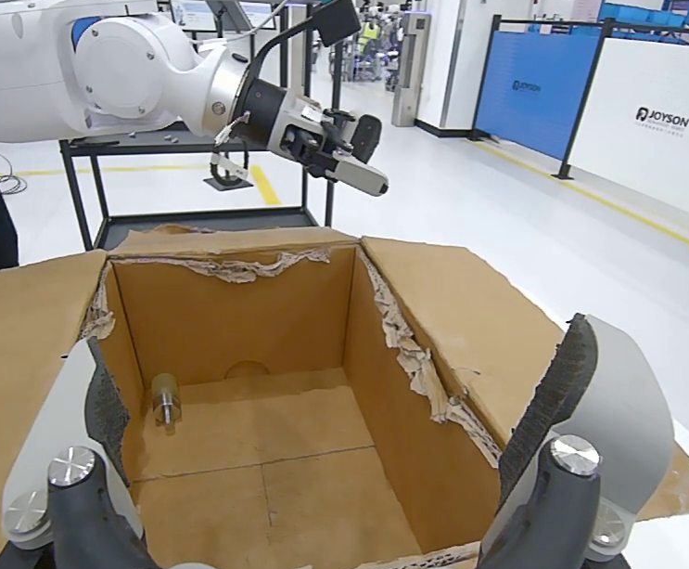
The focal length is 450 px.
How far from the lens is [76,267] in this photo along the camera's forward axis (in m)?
0.360

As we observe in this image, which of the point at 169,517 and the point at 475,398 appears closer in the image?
the point at 475,398

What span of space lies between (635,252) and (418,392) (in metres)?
2.595

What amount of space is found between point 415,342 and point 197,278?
20.5 centimetres

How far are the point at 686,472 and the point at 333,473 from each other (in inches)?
10.23

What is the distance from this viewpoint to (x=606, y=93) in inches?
127.65

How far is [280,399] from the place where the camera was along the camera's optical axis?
45.4 centimetres

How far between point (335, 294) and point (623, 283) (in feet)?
6.892

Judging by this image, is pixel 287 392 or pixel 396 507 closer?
pixel 396 507

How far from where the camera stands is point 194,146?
131.0cm

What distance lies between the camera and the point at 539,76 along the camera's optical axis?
12.362ft

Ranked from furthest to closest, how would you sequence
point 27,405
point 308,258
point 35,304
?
point 308,258
point 35,304
point 27,405

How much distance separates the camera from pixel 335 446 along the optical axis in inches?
16.18

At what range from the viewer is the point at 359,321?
43.4cm

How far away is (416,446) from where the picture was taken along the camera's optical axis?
0.328 metres

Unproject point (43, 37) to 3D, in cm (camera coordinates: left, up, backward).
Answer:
(23.3, 18.7, -33.9)

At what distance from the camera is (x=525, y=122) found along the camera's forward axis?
3959 mm

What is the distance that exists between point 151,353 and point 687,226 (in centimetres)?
334.9

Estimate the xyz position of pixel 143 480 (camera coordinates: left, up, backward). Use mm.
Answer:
(175, -168, -364)

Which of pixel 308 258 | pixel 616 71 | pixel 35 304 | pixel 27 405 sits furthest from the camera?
pixel 616 71

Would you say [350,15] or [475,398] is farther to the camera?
[350,15]

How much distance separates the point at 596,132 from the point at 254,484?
12.276 feet

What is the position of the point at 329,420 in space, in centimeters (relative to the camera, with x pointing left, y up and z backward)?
(2.2, -13.9, -43.6)
